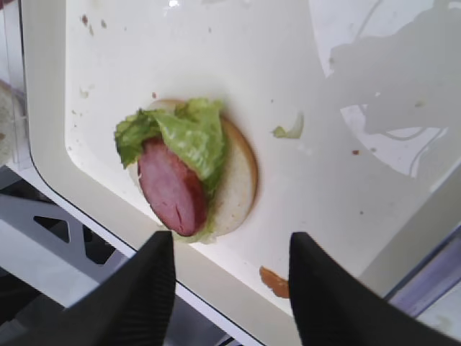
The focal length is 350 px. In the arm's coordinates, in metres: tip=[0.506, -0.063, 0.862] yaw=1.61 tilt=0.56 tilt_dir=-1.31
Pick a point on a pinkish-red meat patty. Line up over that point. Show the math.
Pinkish-red meat patty: pixel (171, 187)
Spot straight below the gripper: (315, 161)
Offset right in the picture ≈ -0.066 m
Offset up in the picture ≈ -0.018 m
Picture right, in the arm's axes = (cos(yaw), sin(yaw)) = (cos(1.61), sin(1.61)) = (-0.039, 0.999)
Picture up, in the arm's axes = (-sin(yaw), cos(yaw)) = (-0.999, -0.039)
Move = offset right × picture right + offset up × picture up = -0.066 × (-0.039, 0.999) + (-0.018) × (-0.999, -0.039) = (0.021, -0.065) m
New position = tip + move = (0.506, -0.063) + (0.021, -0.065) = (0.527, -0.128) m
Distance to move = √(0.021² + (-0.065)²) = 0.068 m
Already lined up (within 0.02 m)? 0.068 ≥ 0.02, so no
